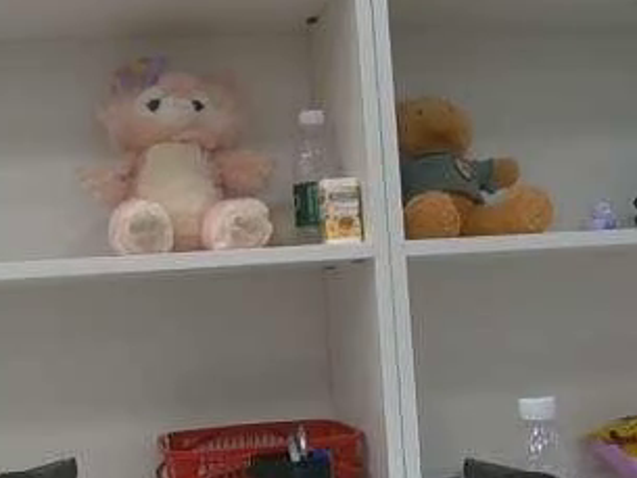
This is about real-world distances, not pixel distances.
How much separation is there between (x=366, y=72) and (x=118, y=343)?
48.9 cm

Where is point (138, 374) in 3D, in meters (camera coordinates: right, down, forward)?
(-0.249, 0.188, 1.107)

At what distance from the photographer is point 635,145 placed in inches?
52.12

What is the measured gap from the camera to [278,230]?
113.7cm

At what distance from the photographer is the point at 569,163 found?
129.5cm

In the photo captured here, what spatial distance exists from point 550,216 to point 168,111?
49.3cm

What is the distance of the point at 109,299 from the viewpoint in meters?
1.106

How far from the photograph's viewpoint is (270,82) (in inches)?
46.63

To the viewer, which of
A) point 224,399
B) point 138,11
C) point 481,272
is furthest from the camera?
point 481,272

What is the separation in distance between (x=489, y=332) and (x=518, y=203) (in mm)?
263

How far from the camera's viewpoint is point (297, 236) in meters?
1.054

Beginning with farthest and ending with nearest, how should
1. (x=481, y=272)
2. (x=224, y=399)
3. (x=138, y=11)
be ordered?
(x=481, y=272) > (x=224, y=399) > (x=138, y=11)

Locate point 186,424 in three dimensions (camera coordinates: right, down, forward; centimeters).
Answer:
(-18.4, 25.9, 111.6)

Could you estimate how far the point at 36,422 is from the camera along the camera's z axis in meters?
1.067

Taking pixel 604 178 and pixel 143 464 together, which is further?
pixel 604 178

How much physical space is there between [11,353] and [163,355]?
0.207 meters

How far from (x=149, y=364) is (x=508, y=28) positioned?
0.723 metres

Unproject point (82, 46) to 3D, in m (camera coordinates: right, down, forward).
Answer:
(-0.329, -0.267, 1.126)

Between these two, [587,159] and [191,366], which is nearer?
[191,366]

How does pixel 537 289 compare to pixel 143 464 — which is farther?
pixel 537 289

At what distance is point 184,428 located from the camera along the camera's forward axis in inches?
43.89

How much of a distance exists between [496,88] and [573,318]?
36.4cm

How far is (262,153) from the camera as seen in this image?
3.470 ft
